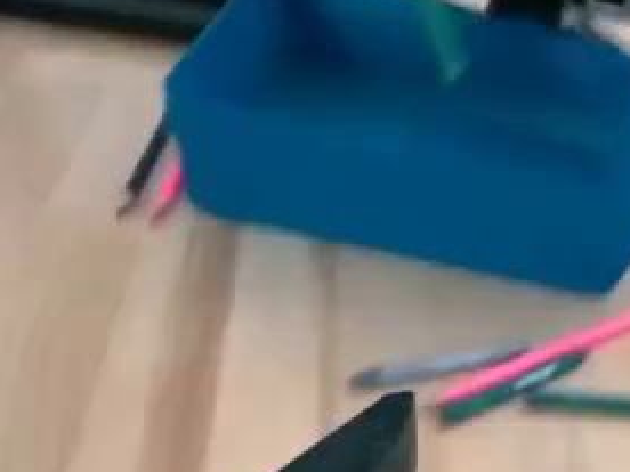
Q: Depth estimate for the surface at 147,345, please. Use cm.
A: About 33.2cm.
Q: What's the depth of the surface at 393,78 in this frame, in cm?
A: About 51.9cm.
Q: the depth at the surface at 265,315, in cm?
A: About 35.1cm.
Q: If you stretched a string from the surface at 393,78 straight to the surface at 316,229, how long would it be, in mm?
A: About 173mm.
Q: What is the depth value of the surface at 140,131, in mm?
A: About 457mm.
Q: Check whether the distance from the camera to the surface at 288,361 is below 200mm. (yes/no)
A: No.
